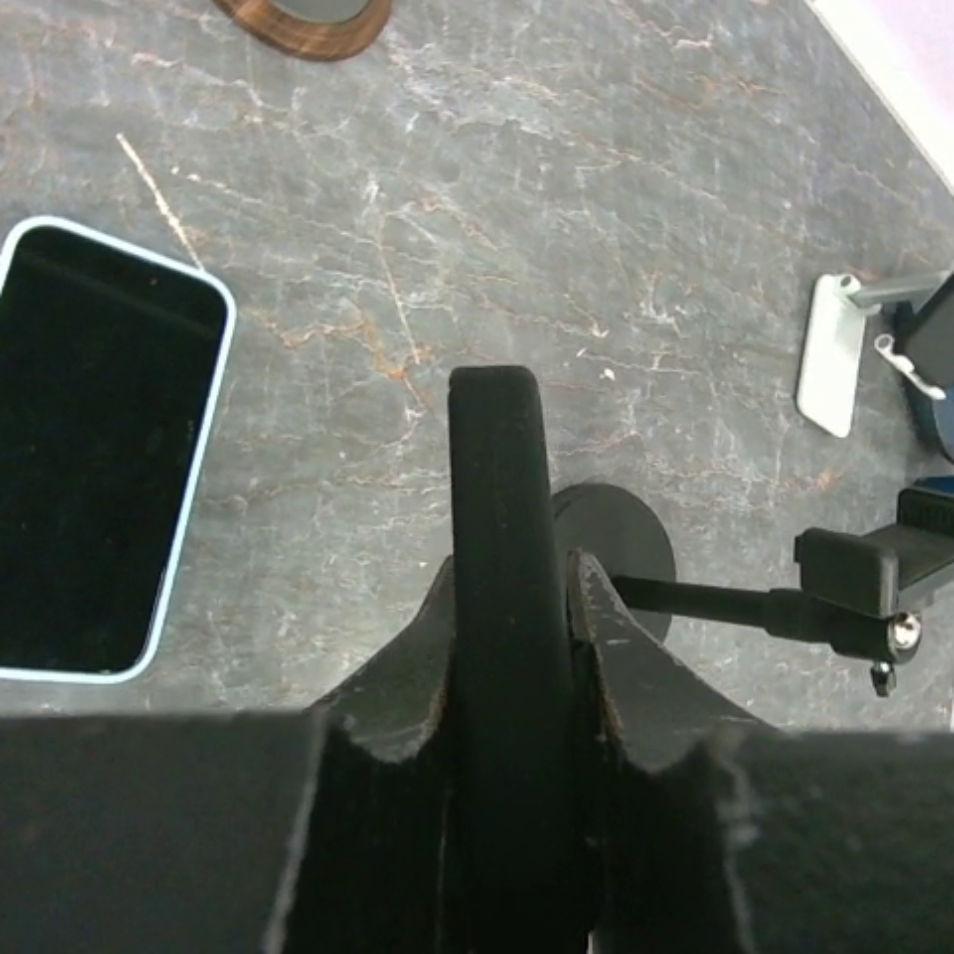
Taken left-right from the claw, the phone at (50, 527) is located 16 cm to the left.
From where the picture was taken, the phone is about 25 cm away.
